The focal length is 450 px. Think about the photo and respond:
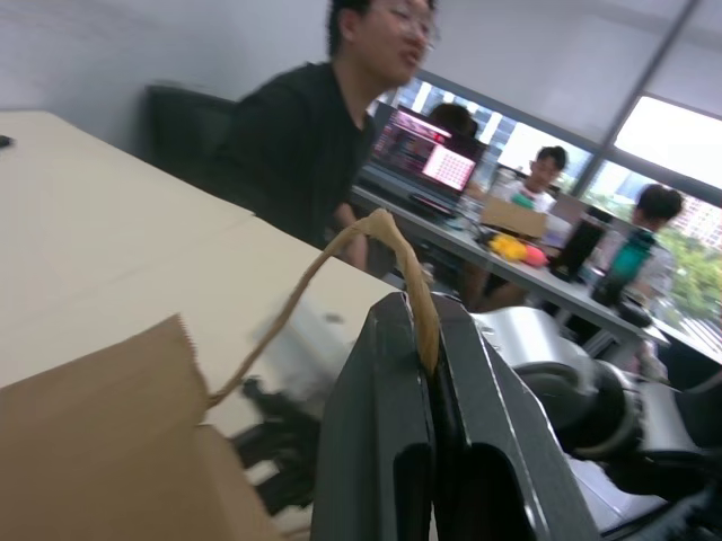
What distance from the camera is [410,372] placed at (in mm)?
64

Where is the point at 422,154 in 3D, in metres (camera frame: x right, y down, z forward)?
(0.183, -0.341, 1.290)

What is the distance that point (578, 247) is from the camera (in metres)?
1.13

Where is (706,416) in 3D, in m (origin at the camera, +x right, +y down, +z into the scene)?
(0.234, 0.097, 0.296)

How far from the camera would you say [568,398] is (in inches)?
10.46

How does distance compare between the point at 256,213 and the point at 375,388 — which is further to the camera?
the point at 256,213

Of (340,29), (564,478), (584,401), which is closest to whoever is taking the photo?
(564,478)

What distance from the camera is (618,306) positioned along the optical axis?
110.5cm

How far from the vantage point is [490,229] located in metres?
1.23

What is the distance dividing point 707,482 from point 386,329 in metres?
0.35

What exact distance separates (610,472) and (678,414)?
0.204 feet

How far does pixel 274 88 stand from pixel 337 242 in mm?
845

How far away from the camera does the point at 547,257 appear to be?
1221mm

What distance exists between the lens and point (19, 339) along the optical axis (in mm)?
329

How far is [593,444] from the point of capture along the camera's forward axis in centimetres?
29.5

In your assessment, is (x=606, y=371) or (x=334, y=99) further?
(x=334, y=99)

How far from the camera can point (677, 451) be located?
11.33 inches

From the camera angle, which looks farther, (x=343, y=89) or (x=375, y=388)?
(x=343, y=89)

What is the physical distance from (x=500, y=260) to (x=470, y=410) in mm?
1116

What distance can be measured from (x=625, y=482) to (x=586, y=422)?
0.07 m

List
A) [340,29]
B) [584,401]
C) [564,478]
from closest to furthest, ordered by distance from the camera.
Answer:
1. [564,478]
2. [584,401]
3. [340,29]

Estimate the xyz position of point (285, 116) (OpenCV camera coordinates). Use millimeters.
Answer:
(-143, -307, 872)

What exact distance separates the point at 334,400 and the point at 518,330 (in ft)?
0.76
